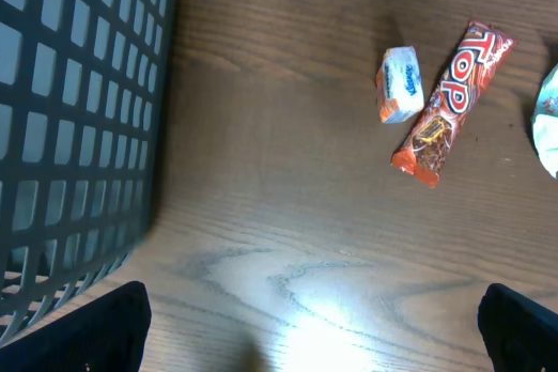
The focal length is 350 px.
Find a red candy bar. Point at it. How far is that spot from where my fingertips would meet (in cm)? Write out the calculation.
Where the fingertips would meet: at (308, 303), depth ≈ 9.5 cm
Red candy bar: at (485, 46), depth ≈ 33.9 cm
Ahead = object depth − fingertip depth = 33.9 − 9.5 = 24.4 cm
Right of the fingertips ≈ 17.2 cm
Down from the fingertips ≈ -16.5 cm
Distance = √(ahead² + right² + down²) = √(24.4² + 17.2² + (-16.5)²) = 34.1 cm
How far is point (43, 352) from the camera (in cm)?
6.4
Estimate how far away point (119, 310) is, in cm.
8.6
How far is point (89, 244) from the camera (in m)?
0.247
